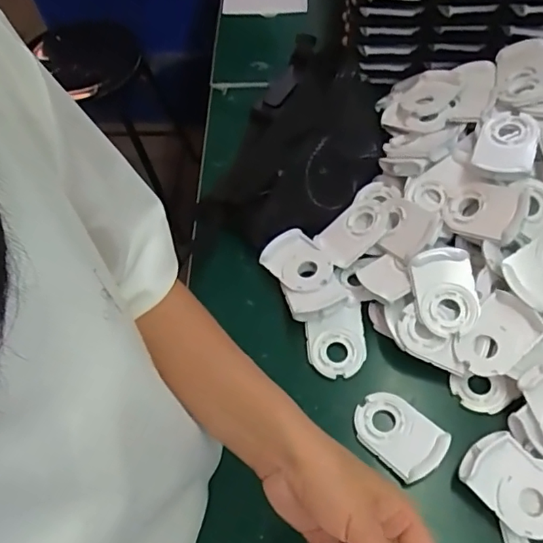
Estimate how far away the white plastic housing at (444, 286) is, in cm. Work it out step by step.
Edge pixels: (435, 248), (454, 334)
Real span ≈ 8.5 cm
Apparent span = √((454 − 435)² + (334 − 248)²) = 88 px
Focal length ≈ 530 px
Distance from the camera = focal length × real span / apparent span = 530 × 8.5 / 88 = 51.2 cm
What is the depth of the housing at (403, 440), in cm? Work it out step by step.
Edge pixels: (365, 398), (439, 464)
Real span ≈ 9.1 cm
Apparent span = √((439 − 365)² + (464 − 398)²) = 99 px
Distance from the camera = focal length × real span / apparent span = 530 × 9.1 / 99 = 48.7 cm
